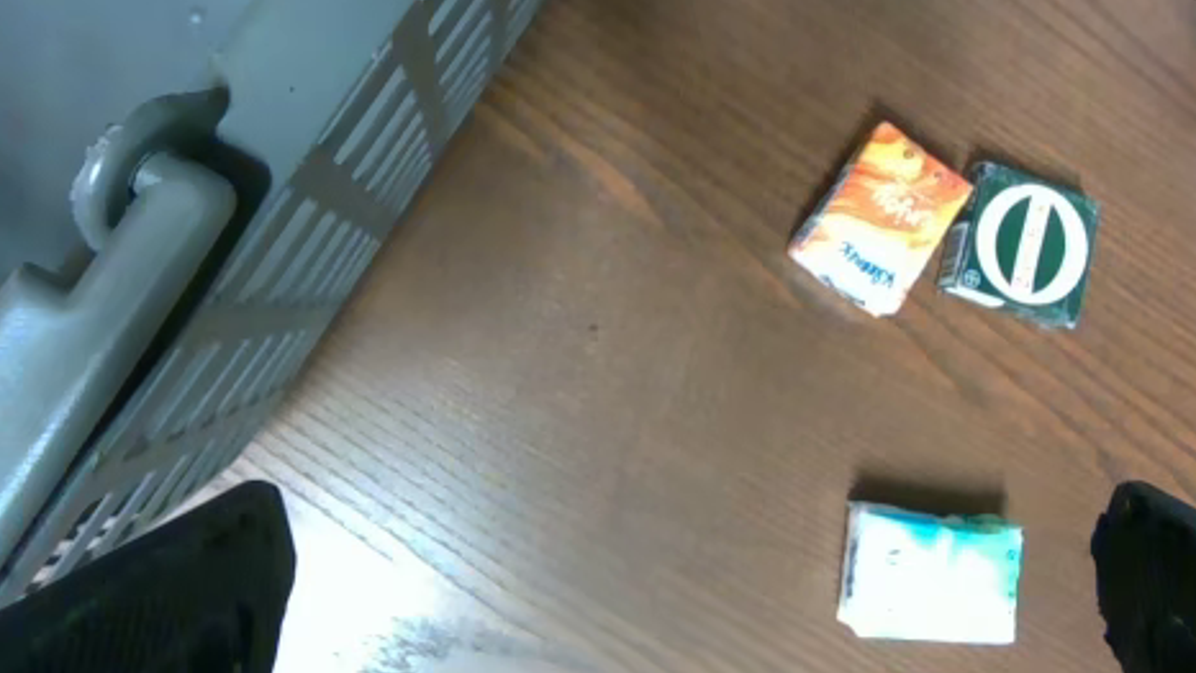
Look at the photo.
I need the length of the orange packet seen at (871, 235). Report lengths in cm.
7.4 cm.
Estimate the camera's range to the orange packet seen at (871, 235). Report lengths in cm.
36.9 cm.
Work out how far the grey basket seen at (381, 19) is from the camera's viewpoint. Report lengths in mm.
177 mm.
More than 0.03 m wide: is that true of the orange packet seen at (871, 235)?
Yes.
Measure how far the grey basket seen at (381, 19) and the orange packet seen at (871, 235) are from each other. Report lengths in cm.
24.6 cm.
